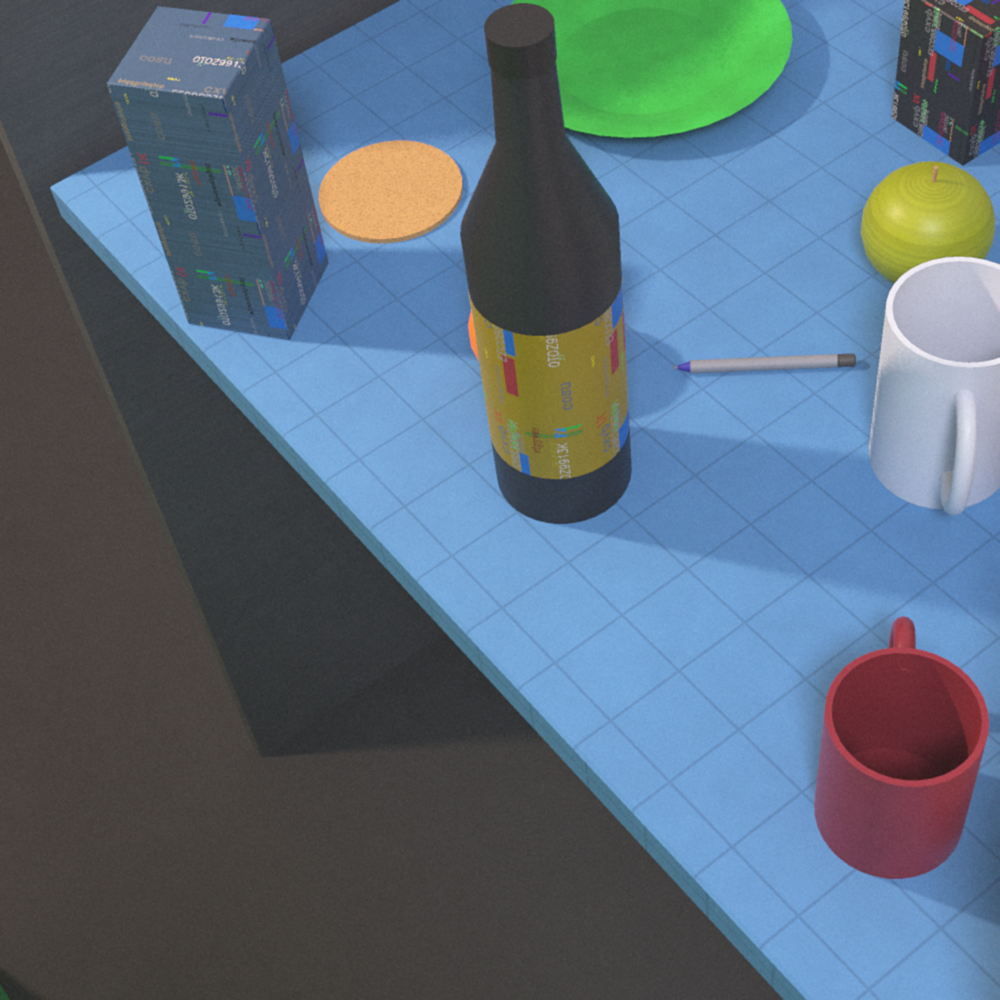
### The pen near (768, 363) — depth?
(A) 56.1 cm (B) 98.1 cm
B

### Which is at a greater distance from the camera, the spot at (594, 268) or the box near (222, 168)?
(A) the box near (222, 168) (B) the spot at (594, 268)
A

### depth of the mug near (939, 390)
(A) 84.4 cm (B) 41.8 cm
A

### What's the spatial distance between the pen near (768, 363) and the mug near (939, 390)?
(A) 29.9 cm (B) 15.3 cm
B

